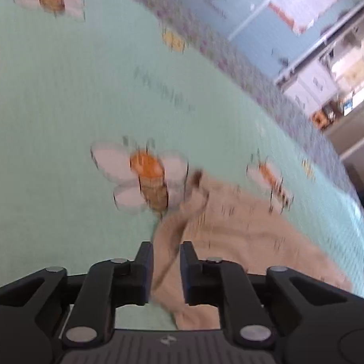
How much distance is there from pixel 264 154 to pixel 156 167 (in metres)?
0.356

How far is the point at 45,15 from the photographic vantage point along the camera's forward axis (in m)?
0.344

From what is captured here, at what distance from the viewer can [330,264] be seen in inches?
21.05

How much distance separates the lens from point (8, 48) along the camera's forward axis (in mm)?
258

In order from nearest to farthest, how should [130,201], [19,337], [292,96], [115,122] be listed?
[19,337], [130,201], [115,122], [292,96]

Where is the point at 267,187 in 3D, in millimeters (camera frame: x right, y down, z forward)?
(156, 10, 521)

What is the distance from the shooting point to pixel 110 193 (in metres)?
0.256

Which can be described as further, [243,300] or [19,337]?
[243,300]

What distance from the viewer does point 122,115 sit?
13.34 inches

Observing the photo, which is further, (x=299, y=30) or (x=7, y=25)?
(x=299, y=30)

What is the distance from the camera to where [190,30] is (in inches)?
35.15

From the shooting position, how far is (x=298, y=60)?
215.2cm

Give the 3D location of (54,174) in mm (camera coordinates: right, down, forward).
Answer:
(-104, -6, 225)

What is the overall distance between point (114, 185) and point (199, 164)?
0.157m

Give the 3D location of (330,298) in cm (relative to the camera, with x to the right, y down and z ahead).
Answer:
(4.4, 3.4, 7.4)

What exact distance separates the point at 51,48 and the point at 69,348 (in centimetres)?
35.6

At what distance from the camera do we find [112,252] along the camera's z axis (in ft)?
0.730

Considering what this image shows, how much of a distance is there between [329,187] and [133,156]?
2.759 ft

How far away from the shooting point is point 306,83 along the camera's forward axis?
2211 mm

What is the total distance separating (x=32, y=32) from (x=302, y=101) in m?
2.420

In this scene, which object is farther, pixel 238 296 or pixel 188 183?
pixel 188 183

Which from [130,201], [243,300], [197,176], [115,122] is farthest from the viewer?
[197,176]

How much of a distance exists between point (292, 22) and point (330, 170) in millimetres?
1451
